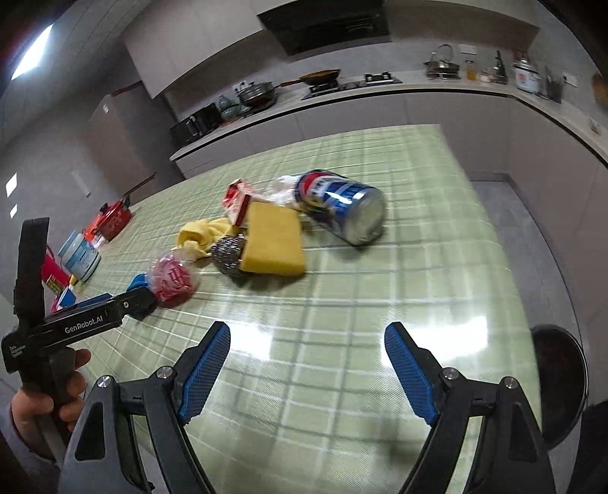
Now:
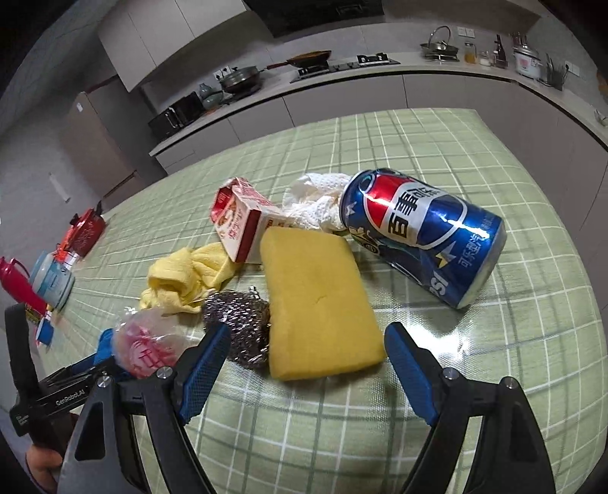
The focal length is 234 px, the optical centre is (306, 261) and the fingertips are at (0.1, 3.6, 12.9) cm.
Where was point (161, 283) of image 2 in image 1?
[188, 235]
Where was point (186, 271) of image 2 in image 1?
[204, 230]
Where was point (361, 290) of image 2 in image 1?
[298, 233]
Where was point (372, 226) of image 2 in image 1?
[304, 199]
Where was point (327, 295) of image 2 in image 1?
[277, 234]
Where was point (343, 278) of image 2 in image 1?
[288, 228]
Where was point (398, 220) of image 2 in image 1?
[313, 194]
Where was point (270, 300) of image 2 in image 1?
[246, 234]
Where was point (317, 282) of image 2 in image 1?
[273, 228]
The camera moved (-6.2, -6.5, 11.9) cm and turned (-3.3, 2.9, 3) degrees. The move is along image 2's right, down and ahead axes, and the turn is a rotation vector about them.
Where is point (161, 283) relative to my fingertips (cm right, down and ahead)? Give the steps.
In image 1: (188, 235)
Lens distortion: too large to triangulate
Depth by eye ≈ 18.3 cm
Right of the camera ≈ -13.2 cm
Down from the camera ≈ 2.0 cm
Offset = (right, down, depth) - fingertips = (-13.2, 2.0, 18.3) - (0.1, 3.6, 12.9) = (-13.3, -1.6, 5.4) cm
Between the fingers? no
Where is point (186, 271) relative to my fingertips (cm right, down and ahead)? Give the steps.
In image 1: (204, 230)
Lens distortion: too large to triangulate
Depth by eye ≈ 18.9 cm
Right of the camera ≈ -10.7 cm
Down from the camera ≈ 0.9 cm
Offset = (right, down, depth) - fingertips = (-10.7, 0.9, 18.9) - (0.1, 3.6, 12.9) = (-10.8, -2.7, 6.0) cm
Between the fingers? no
